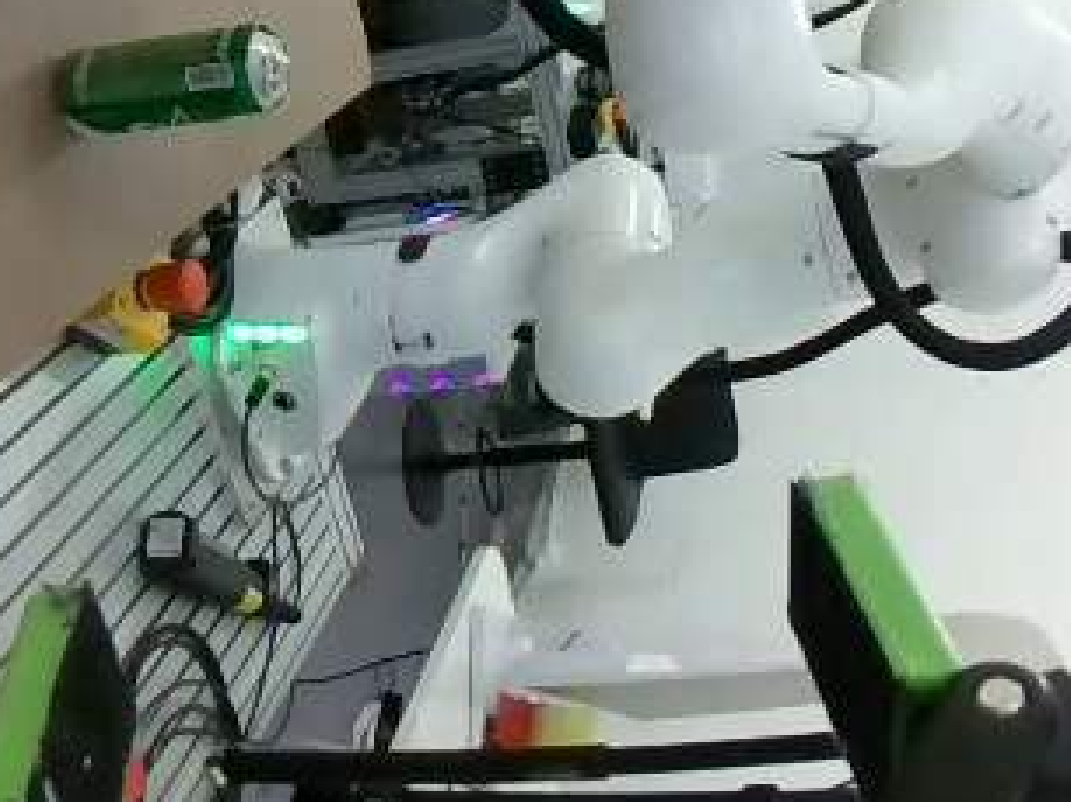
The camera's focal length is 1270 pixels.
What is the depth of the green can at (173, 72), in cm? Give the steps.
Real size ≈ 4.9 cm
Endpoints: (168, 35), (180, 122)
Size in the image = √((180 - 168)² + (122 - 35)²) = 88 px
Depth = focal length × real size / size in the image = 1270 × 4.9 / 88 = 70.7 cm
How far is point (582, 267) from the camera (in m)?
0.980
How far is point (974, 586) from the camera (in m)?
3.468
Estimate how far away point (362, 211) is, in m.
3.372
